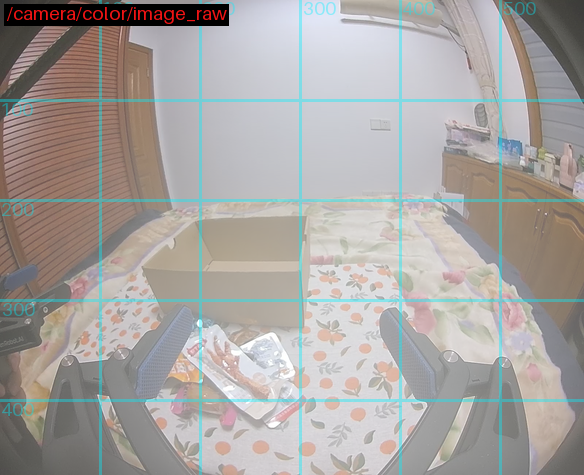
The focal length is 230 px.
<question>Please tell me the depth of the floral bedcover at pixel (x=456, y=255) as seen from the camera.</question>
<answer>approx. 0.56 m</answer>
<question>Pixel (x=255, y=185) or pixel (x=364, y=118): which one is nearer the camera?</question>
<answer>pixel (x=364, y=118)</answer>
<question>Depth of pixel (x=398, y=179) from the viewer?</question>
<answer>approx. 1.71 m</answer>
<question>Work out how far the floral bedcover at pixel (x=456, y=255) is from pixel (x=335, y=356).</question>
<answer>approx. 0.53 m</answer>
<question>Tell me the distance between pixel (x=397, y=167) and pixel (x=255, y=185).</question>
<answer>approx. 1.25 m</answer>
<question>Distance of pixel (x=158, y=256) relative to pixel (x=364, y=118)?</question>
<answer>approx. 1.77 m</answer>
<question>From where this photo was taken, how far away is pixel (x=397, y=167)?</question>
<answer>approx. 1.67 m</answer>
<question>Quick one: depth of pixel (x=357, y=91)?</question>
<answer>approx. 1.44 m</answer>
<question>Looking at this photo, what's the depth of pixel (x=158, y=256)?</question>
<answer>approx. 0.43 m</answer>
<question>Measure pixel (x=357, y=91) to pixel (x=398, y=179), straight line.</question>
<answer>approx. 0.82 m</answer>
